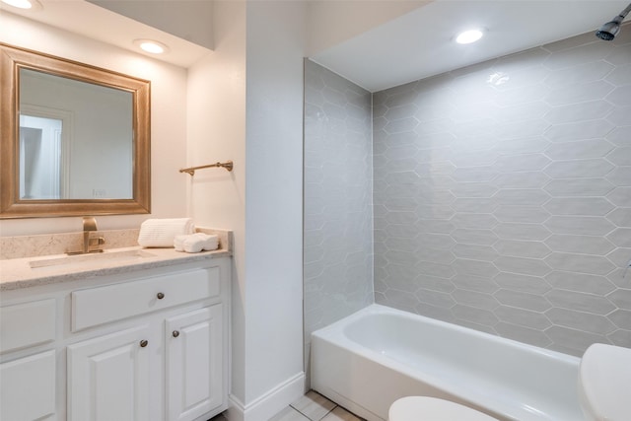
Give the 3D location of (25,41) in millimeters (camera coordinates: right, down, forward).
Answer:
(-1418, -823, 1438)

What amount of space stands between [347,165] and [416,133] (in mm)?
557

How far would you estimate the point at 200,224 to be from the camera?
185 cm

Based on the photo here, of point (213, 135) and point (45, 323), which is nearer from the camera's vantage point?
point (45, 323)

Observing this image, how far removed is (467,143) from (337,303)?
4.60 feet

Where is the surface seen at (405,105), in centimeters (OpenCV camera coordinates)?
(68, -79, 222)

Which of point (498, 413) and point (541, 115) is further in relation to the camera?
point (541, 115)

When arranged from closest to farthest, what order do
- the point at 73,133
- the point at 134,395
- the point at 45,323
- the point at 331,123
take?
the point at 45,323 → the point at 134,395 → the point at 73,133 → the point at 331,123

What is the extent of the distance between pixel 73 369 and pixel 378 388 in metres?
1.40

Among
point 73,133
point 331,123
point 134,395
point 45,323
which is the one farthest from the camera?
point 331,123

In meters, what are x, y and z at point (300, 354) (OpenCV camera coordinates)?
(-0.10, 0.91, 1.87)

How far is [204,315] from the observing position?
154 centimetres

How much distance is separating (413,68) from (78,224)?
2.24m

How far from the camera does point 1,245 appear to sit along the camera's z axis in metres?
1.37

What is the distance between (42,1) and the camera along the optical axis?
133 centimetres

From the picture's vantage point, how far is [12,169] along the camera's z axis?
1403 millimetres

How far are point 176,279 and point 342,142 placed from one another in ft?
4.54

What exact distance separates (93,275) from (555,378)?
2.32 m

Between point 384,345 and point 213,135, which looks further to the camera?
point 384,345

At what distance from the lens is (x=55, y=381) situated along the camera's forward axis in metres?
1.10

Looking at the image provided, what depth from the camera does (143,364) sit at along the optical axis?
52.3 inches

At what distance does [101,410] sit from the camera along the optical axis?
1208 mm

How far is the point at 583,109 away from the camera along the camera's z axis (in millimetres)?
1570
